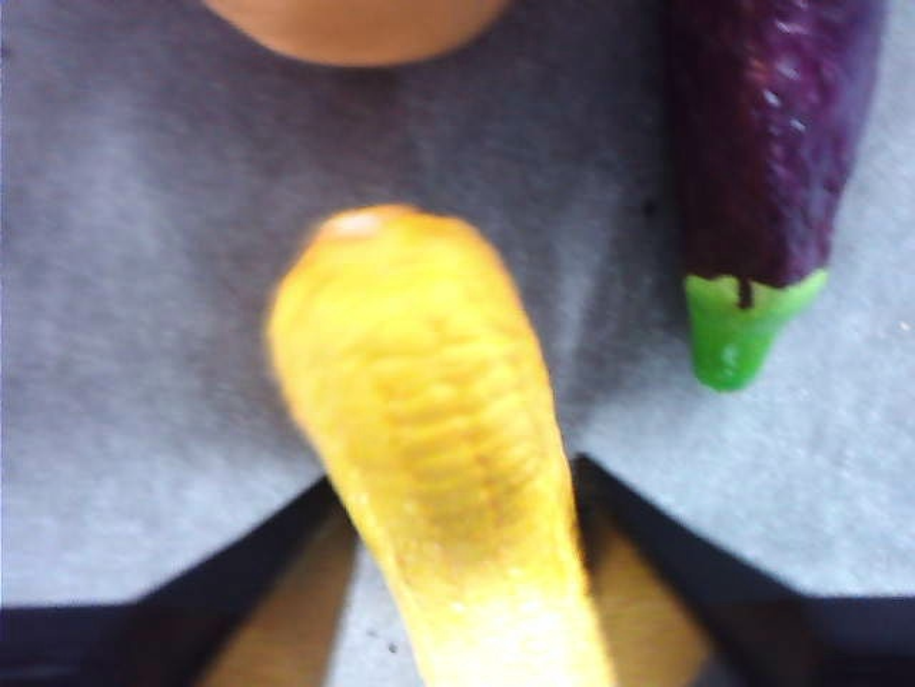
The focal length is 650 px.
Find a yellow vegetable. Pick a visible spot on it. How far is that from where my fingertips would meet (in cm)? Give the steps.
Where the fingertips would meet: at (467, 475), depth ≈ 13.3 cm
Yellow vegetable: at (431, 445), depth ≈ 10.1 cm
Forward = object depth - fingertip depth = 10.1 - 13.3 = -3.2 cm
Right of the fingertips ≈ -0.6 cm
Down from the fingertips ≈ -1.1 cm
Straight-line distance = √(forward² + right² + down²) = √((-3.2)² + (-0.6)² + (-1.1)²) = 3.4 cm
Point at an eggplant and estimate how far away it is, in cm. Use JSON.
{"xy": [765, 159], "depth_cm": 11.1}
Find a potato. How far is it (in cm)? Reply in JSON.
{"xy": [359, 29], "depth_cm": 8.6}
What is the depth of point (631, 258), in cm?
14.2
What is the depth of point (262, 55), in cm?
11.5
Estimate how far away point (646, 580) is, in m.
0.098
